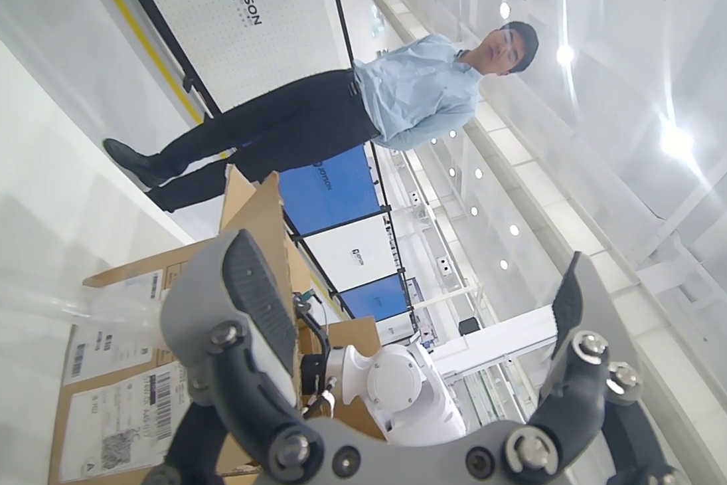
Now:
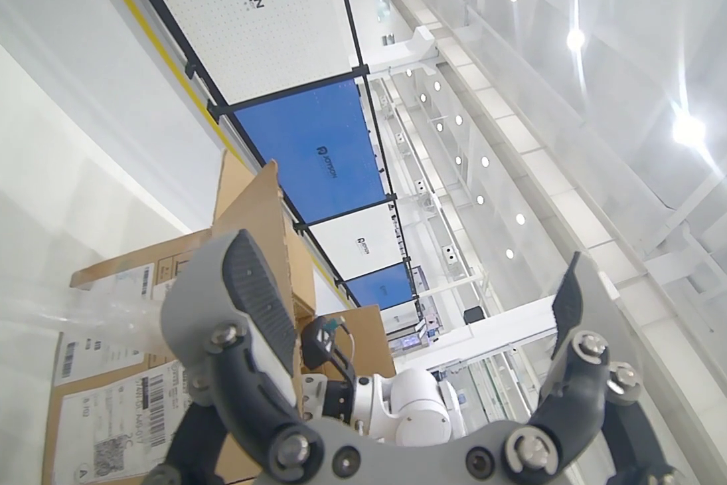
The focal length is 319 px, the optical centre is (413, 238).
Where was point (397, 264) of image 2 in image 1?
[391, 275]
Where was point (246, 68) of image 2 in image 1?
[243, 82]
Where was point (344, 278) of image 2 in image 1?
[339, 290]
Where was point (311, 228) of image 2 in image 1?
[306, 239]
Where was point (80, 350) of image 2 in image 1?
[90, 351]
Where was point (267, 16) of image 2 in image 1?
[264, 33]
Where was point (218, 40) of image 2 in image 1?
[216, 55]
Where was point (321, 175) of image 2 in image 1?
[316, 187]
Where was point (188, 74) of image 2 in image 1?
[186, 88]
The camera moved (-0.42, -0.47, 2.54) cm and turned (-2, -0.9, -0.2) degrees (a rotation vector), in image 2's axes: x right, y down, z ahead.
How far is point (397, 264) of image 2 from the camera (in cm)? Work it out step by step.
Match in image 1: (391, 275)
Lens distortion: small
Without the rotation = (391, 275) rotated by (2, 0.9, 0.2) degrees = (396, 264)
Disparity in x = 396 - 397 = -1 px, too small to triangulate
Estimated depth ≈ 443.8 cm
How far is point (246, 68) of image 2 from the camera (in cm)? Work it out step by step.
Match in image 1: (243, 82)
Lens distortion: small
Without the rotation = (243, 82) rotated by (2, 0.9, 0.2) degrees = (247, 69)
Disparity in x = 247 - 246 = 1 px, too small to triangulate
Estimated depth ≈ 209.2 cm
